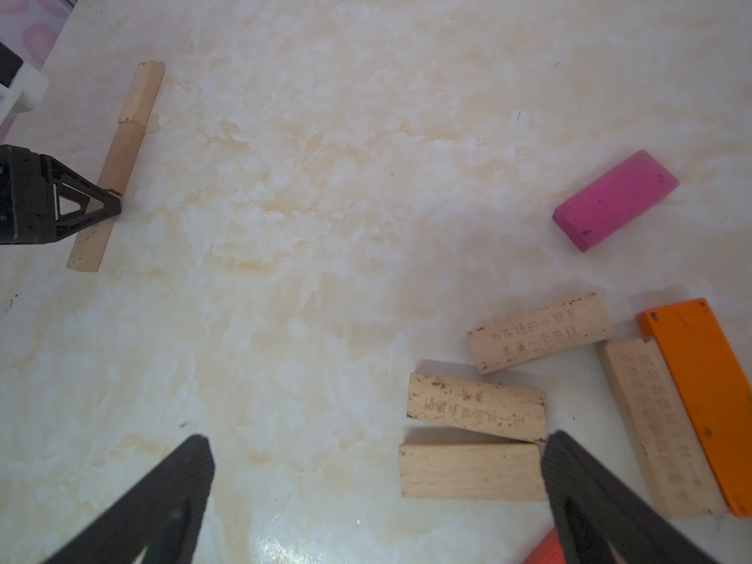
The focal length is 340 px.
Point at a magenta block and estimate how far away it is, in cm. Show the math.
Location: (615, 200)
Endpoints: (600, 177), (629, 221)
Span in pixels = sqrt((629 - 600)^2 + (221 - 177)^2) = 53 px
Physical span ≈ 3.0 cm
Distance = focal length * physical span / span in pixels = 340 * 3.0 / 53 = 19.2 cm
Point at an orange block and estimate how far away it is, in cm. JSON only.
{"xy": [719, 407], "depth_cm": 16.4}
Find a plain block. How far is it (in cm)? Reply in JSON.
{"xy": [468, 463], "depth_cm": 18.8}
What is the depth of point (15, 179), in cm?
24.5
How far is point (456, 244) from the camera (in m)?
0.241
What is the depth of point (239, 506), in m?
0.231
